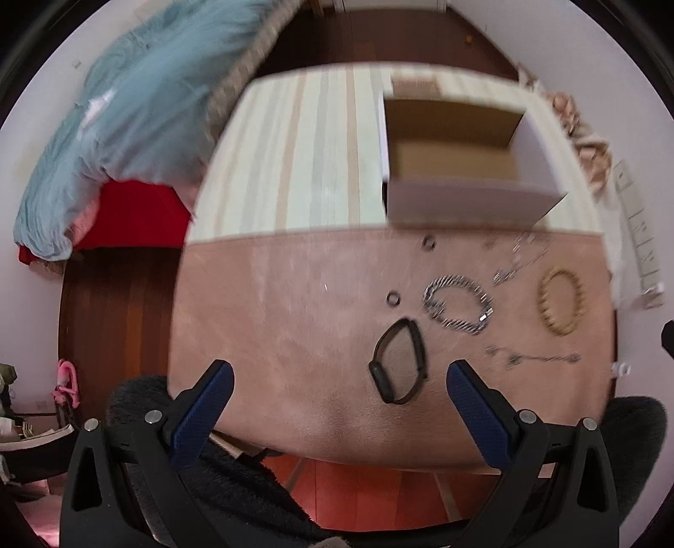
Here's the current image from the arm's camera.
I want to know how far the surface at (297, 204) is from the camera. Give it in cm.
~27.9 cm.
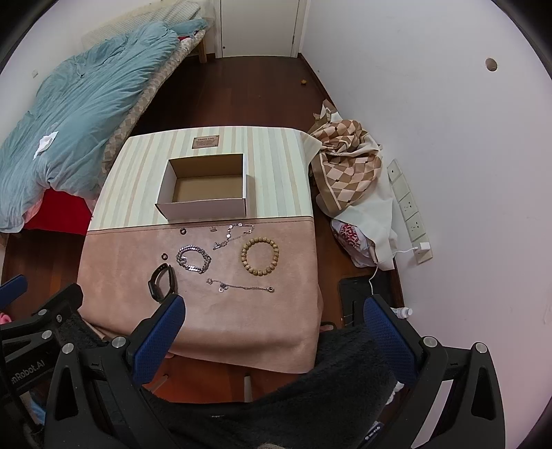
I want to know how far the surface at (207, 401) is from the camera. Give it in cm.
~61.4 cm.
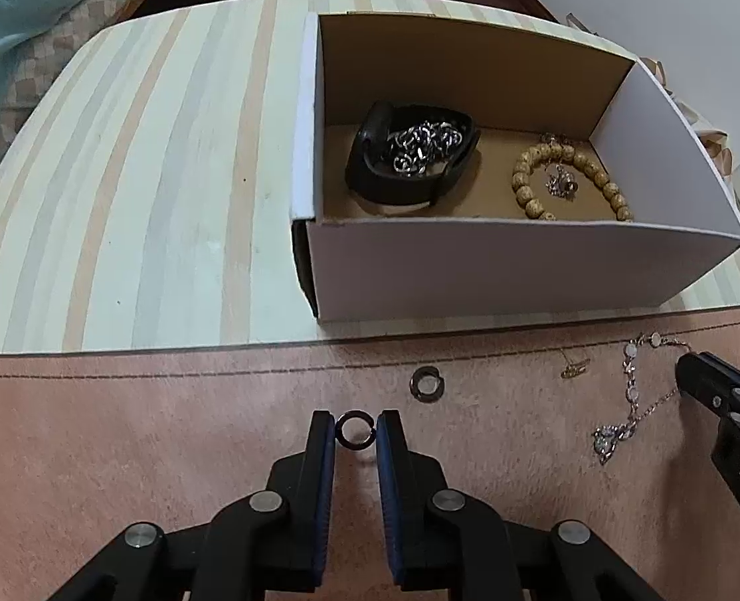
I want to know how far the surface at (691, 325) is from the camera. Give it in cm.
~17.6 cm.
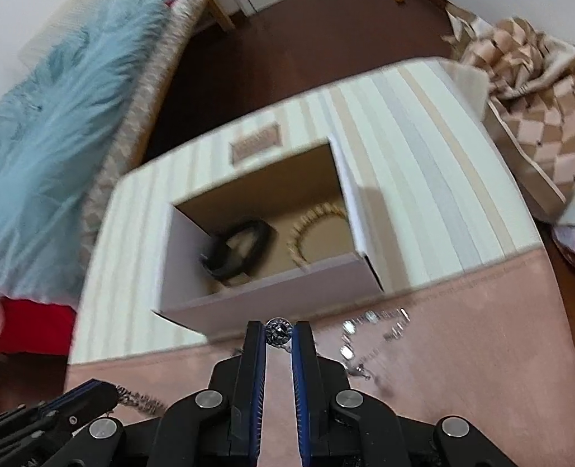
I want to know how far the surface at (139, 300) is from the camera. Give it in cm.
~39.3 cm.
